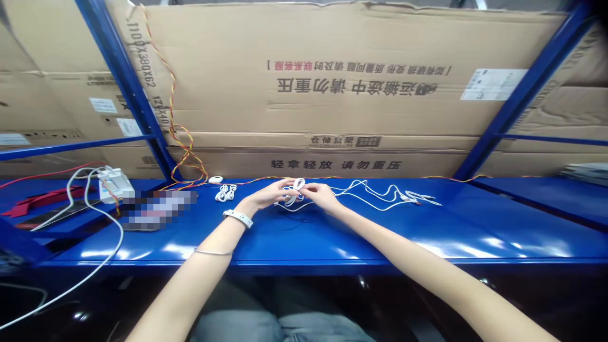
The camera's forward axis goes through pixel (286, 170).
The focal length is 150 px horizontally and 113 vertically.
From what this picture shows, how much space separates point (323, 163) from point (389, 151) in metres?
0.241

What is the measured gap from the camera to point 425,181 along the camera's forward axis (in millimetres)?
606

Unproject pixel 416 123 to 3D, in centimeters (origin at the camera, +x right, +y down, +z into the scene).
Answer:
(42.0, -20.3, 48.8)

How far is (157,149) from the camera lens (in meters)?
0.525

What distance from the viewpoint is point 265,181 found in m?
0.585

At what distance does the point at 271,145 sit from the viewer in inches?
20.19

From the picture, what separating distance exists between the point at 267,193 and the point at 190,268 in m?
0.193

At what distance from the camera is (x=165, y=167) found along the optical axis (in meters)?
0.564

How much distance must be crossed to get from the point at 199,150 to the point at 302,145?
14.48 inches

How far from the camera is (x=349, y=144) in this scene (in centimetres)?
51.1

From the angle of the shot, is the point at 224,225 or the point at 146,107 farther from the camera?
the point at 146,107

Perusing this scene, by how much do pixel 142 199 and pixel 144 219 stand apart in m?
0.180

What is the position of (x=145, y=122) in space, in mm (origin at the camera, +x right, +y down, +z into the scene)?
(-448, -201, 478)

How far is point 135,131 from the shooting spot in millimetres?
524

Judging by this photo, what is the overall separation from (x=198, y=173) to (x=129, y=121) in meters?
0.305

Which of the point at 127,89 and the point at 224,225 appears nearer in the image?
the point at 224,225

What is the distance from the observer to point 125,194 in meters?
0.449

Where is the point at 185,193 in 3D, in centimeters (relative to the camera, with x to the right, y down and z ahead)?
(-31.0, 9.4, 46.4)

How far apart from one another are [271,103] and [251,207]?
382 millimetres

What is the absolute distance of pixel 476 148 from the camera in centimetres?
55.3
